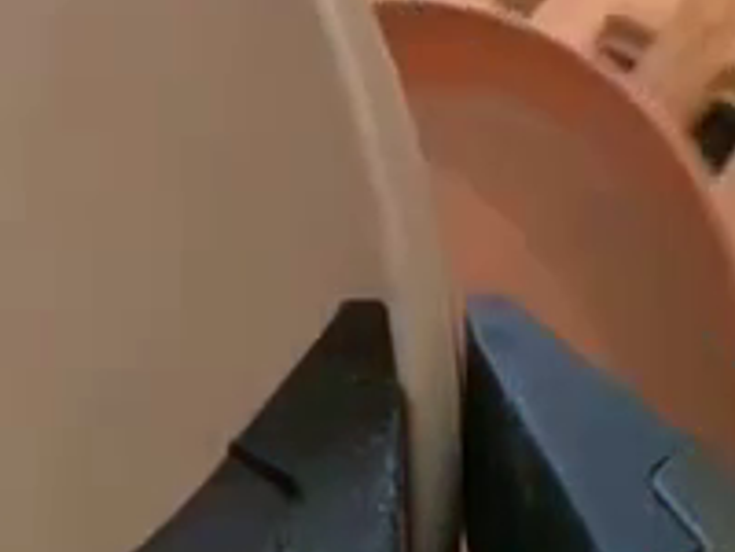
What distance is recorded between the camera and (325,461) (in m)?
0.07

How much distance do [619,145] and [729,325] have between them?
3.5 cm

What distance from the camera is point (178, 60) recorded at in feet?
0.40

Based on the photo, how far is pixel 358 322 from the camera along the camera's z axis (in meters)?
0.10

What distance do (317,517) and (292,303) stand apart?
0.170 ft

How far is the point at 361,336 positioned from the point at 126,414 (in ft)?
0.17

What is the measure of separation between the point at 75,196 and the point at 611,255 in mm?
99

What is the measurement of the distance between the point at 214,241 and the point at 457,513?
44 mm

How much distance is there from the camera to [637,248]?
20.0 centimetres

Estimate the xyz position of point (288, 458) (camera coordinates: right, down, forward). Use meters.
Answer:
(-0.005, 0.011, 0.075)

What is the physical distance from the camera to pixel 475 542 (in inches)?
3.59

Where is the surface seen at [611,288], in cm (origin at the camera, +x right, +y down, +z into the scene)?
(4.0, 0.2, 20.2)

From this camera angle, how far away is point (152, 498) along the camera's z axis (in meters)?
0.14

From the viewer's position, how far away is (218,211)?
0.12 metres

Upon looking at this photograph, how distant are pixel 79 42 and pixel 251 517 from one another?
0.08m

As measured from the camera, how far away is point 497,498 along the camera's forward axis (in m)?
0.09

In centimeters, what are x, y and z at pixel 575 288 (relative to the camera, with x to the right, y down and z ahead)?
(3.5, 0.2, 20.6)

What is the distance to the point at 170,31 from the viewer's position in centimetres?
12.3

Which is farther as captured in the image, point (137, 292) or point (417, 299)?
point (137, 292)
